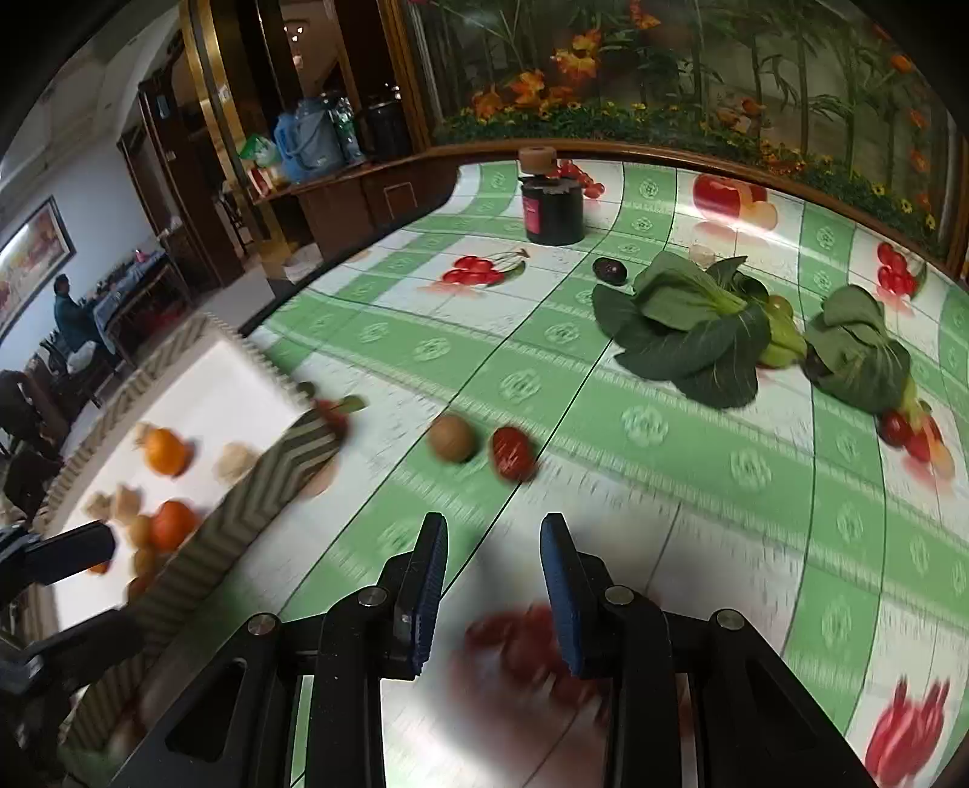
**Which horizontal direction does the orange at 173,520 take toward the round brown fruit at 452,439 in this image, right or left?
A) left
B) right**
B)

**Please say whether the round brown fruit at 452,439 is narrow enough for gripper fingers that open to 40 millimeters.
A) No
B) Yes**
B)

